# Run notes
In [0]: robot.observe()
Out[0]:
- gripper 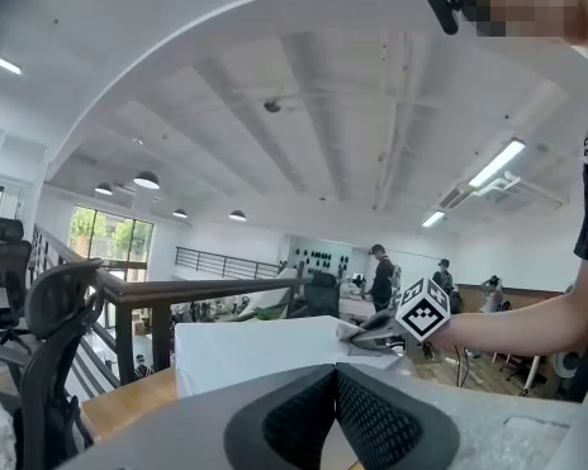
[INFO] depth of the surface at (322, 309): 6 ft
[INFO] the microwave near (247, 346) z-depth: 1 ft
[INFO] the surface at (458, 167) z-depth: 9 ft
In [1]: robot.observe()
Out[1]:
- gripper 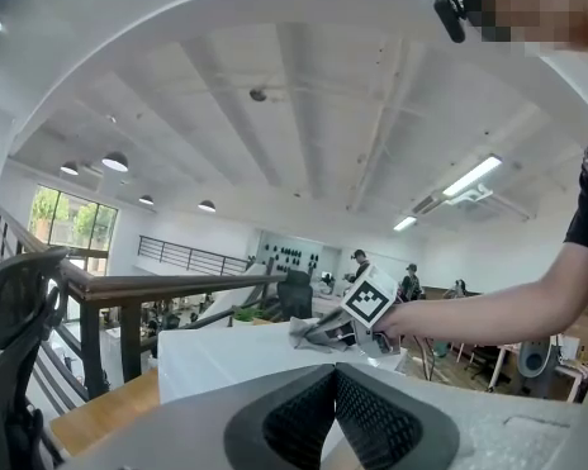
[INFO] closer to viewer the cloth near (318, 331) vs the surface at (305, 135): The cloth near (318, 331)
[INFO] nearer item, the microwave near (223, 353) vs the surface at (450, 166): The microwave near (223, 353)
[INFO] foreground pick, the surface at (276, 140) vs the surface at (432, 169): The surface at (432, 169)
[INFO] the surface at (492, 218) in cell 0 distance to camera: 10 ft
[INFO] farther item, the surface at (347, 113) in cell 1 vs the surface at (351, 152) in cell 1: The surface at (351, 152) in cell 1
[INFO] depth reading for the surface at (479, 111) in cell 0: 5 ft
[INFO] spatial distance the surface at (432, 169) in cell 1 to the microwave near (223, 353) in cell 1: 13 ft
